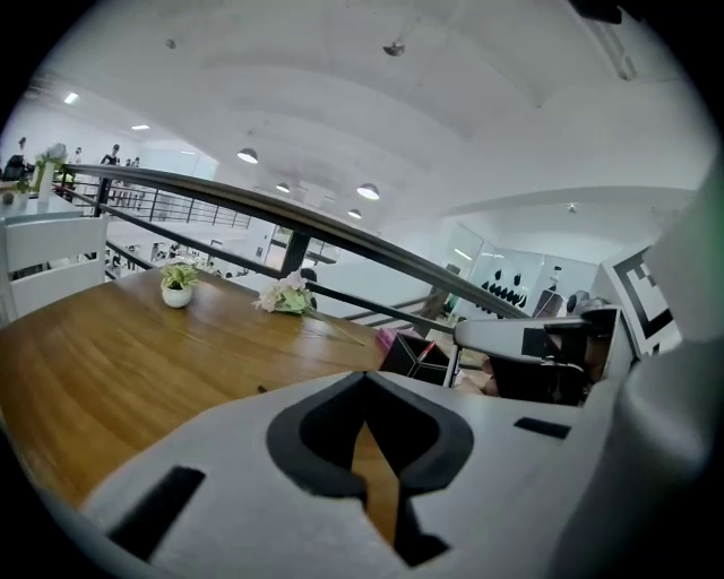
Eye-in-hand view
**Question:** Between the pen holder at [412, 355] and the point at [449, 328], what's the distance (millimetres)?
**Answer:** 607 millimeters

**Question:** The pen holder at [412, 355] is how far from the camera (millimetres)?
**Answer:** 234 millimeters

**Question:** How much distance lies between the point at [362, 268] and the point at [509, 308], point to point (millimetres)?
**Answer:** 1627 millimeters

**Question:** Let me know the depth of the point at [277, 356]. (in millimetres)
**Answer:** 275 millimeters

